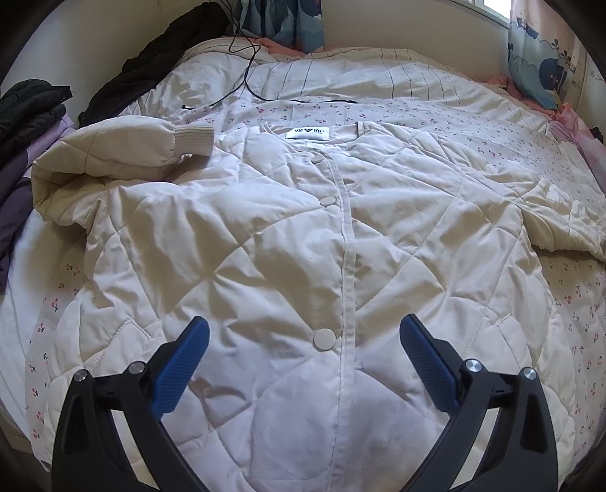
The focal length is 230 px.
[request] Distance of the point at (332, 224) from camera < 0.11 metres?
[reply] No.
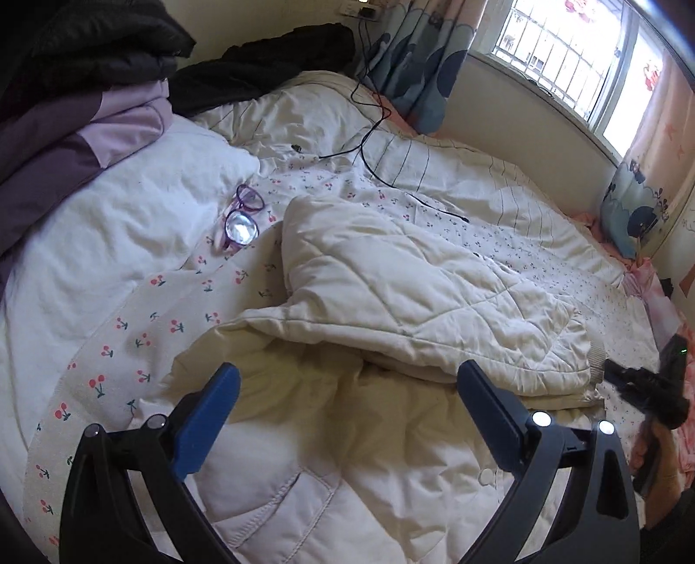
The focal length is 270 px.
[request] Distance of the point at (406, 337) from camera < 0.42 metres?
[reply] Yes.
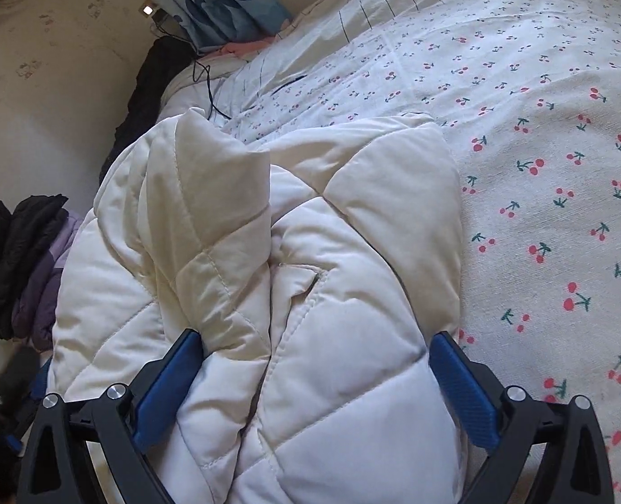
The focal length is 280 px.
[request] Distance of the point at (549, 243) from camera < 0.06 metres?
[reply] No.
